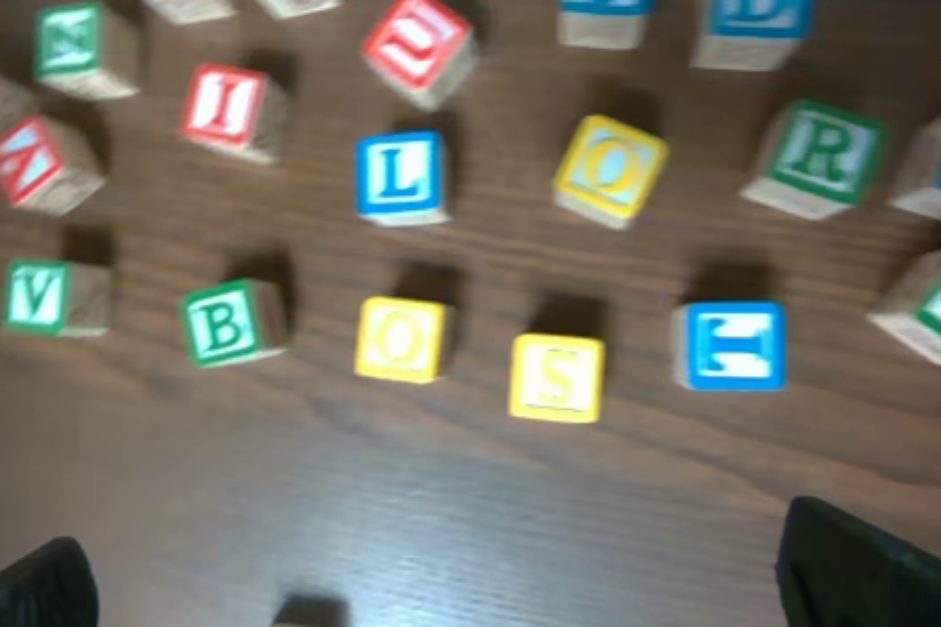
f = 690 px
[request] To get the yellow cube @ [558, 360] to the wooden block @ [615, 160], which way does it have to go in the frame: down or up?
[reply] up
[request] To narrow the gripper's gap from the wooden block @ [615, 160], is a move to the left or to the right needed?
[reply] right
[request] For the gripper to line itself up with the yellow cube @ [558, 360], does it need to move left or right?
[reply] right
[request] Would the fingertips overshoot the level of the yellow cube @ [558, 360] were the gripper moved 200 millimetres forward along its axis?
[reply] Yes.
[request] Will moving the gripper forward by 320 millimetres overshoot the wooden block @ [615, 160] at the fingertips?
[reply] Yes.
